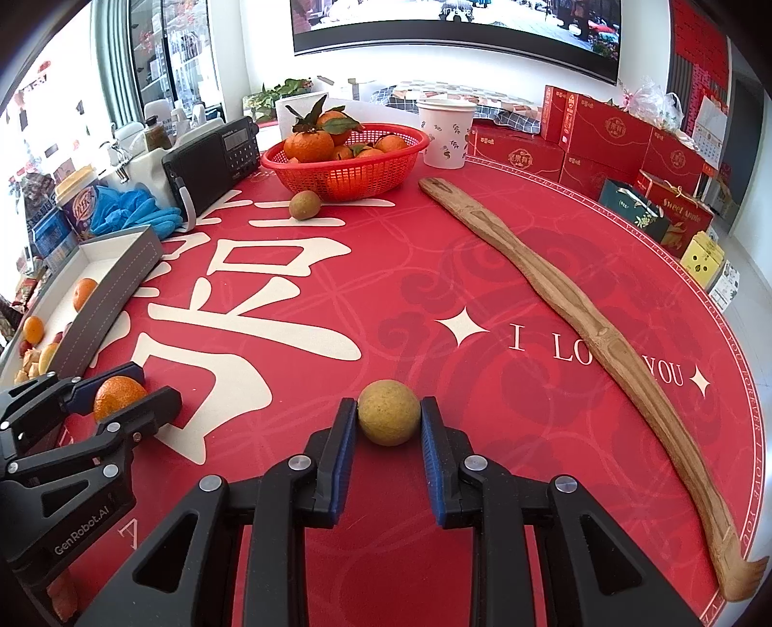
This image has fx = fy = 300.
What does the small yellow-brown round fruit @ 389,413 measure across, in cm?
That'd be about 2.4 centimeters.

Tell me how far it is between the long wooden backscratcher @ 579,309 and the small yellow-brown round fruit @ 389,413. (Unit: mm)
Roughly 136 millimeters.

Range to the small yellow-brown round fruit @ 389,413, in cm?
Looks like 10.5 centimeters.

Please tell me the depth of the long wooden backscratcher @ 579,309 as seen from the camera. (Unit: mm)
158 millimeters, roughly.

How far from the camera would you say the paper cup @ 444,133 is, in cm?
It's roughly 28.1 centimeters from the lens.

